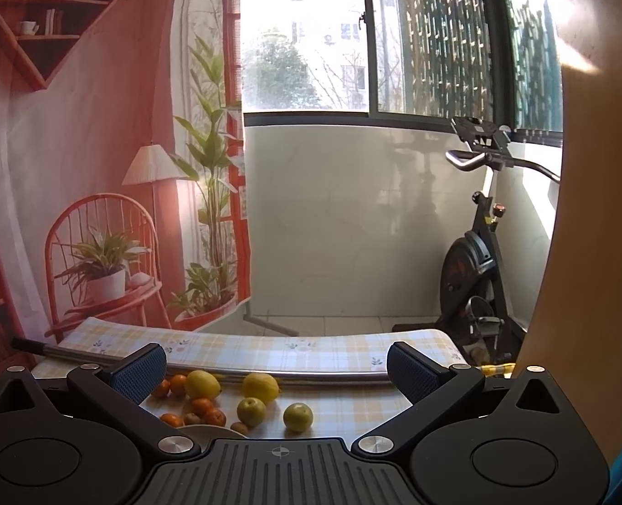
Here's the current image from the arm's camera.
Query: How far off is the point at (x=263, y=67) from the point at (x=104, y=416) (metres)?
Result: 1.74
Query: Which is the closer of the two, the point at (x=403, y=93) or the point at (x=104, y=416)?
Result: point at (x=104, y=416)
Query: Is distance camera to the point at (x=408, y=258) smaller than 1 meter? (yes/no)
Result: No
Query: How far does the point at (x=234, y=183) lie from the point of view of this shot (metres)?
Result: 1.36
Query: The point at (x=263, y=67) — depth (metres)?
Result: 1.51
Query: Depth to the point at (x=507, y=241), please. I need it in metres.
Result: 1.31
Query: Find the distance between the point at (x=444, y=263) and the camera. I need it in metres.
Result: 1.57
